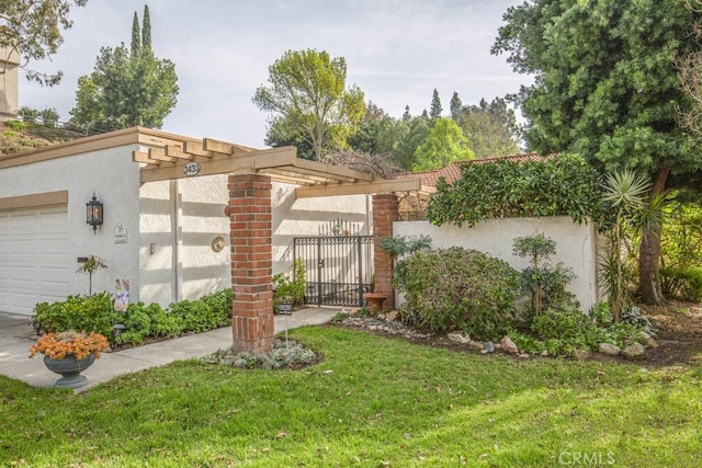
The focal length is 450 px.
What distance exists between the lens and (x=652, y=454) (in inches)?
126

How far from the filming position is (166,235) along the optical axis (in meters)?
8.20

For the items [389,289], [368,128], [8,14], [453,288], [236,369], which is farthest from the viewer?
[368,128]

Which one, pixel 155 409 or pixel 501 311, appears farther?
pixel 501 311

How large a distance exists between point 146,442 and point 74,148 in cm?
716

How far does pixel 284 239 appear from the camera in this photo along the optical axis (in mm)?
10906

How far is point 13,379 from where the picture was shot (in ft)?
17.5

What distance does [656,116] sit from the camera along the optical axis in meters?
7.50

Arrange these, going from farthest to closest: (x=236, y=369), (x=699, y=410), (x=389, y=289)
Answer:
(x=389, y=289) > (x=236, y=369) > (x=699, y=410)

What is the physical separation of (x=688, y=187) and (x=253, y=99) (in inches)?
953

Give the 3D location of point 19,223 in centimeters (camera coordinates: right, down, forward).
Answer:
(-751, -25, 1012)

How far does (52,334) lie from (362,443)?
3.91m

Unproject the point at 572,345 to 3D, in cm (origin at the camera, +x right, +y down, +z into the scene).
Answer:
(304, 154, 615)

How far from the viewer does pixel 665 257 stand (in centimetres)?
1122

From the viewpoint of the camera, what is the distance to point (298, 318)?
9070 mm

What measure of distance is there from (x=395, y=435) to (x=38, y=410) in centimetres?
352

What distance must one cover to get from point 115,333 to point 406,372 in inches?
184

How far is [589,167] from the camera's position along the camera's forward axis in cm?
750

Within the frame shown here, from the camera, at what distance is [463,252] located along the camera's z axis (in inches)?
295

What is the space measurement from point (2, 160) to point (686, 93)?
13521 millimetres

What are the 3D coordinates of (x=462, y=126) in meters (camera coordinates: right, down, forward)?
(10.08, -9.73, 40.47)

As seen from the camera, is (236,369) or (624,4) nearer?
(236,369)

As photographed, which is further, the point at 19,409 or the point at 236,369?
the point at 236,369
